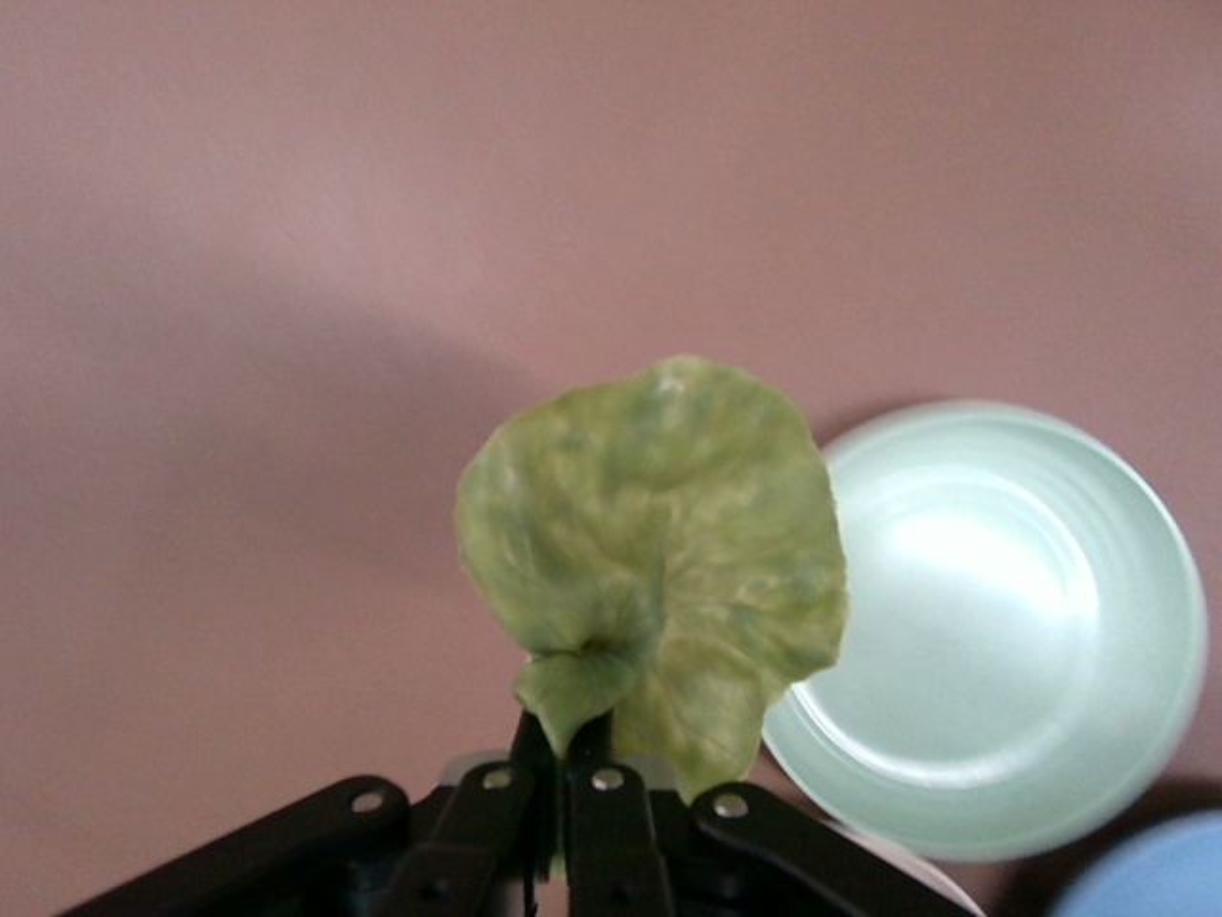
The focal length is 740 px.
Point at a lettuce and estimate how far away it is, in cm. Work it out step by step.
Pixel: (646, 516)
Edges: (593, 386), (745, 770)
Size in the image = sqrt((745 - 593)**2 + (770 - 386)**2) = 413 px
True size ~ 8.7 cm
Distance = focal length * true size / size in the image = 740 * 8.7 / 413 = 15.6 cm
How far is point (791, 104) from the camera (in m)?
0.337
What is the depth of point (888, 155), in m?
0.336
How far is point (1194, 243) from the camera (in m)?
0.331
